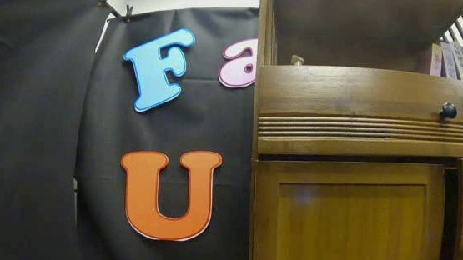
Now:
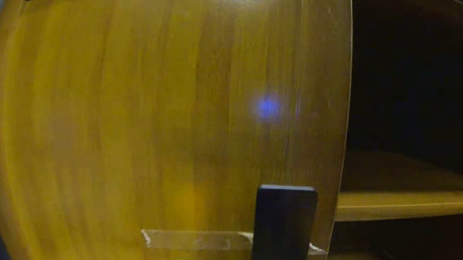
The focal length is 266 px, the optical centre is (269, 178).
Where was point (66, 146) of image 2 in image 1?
out of view
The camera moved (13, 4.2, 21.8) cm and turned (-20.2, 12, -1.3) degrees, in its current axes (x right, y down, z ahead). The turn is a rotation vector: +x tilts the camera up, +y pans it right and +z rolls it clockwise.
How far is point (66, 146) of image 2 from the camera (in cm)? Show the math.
In image 1: out of view, so can't triangulate
Depth by eye ≈ 13.1 cm
